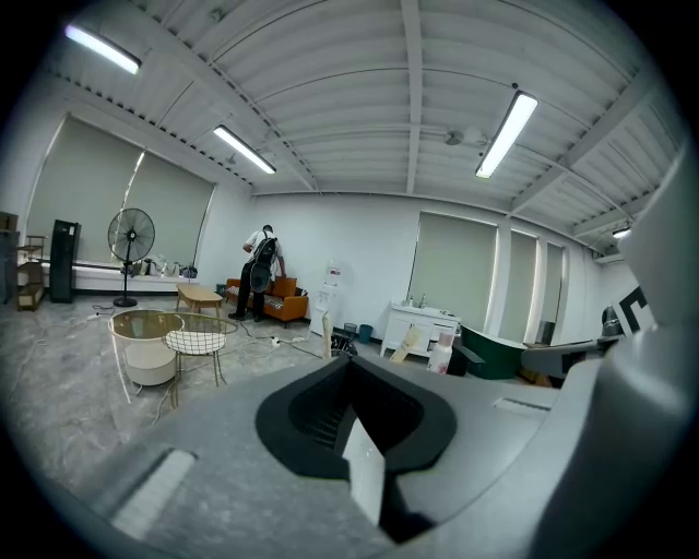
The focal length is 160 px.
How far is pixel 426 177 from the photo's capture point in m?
2.365

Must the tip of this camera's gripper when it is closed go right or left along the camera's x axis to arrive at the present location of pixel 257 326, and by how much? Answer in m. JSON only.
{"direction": "left", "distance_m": 1.448}

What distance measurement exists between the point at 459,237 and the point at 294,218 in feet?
11.232

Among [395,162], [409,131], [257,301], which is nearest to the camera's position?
[409,131]

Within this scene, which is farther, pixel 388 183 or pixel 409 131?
pixel 388 183

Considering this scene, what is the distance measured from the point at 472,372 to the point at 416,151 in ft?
10.320

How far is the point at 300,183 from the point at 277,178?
0.557 m

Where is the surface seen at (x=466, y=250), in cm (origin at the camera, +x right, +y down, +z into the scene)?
(219.7, -48.7, 263.6)

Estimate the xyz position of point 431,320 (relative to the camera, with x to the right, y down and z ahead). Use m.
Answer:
(1.212, 0.625, 2.179)

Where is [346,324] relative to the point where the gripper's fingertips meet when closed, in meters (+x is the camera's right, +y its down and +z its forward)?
(-0.018, 0.783, 2.706)

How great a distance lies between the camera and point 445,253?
274.2 centimetres

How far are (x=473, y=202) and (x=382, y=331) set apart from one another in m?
2.852

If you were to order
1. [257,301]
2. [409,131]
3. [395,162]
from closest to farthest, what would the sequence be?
[409,131], [395,162], [257,301]

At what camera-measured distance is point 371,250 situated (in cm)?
303.0

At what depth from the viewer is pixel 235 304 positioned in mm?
3201

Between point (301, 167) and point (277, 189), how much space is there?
1.239 meters

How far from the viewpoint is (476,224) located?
102.55 inches

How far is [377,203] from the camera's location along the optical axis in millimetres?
3056

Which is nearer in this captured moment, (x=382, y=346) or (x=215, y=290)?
(x=382, y=346)

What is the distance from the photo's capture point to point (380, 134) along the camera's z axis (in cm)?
172.5

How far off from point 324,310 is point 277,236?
6.996ft

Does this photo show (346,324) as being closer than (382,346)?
No

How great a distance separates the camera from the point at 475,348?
1.900 meters

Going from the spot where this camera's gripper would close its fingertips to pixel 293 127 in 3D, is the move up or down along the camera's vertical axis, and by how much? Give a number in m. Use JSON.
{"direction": "up", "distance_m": 2.121}

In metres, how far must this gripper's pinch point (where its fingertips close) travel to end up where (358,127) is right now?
2.487

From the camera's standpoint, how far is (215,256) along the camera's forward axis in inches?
131.92

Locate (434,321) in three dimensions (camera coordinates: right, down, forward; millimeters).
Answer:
(1243, 640, 2169)
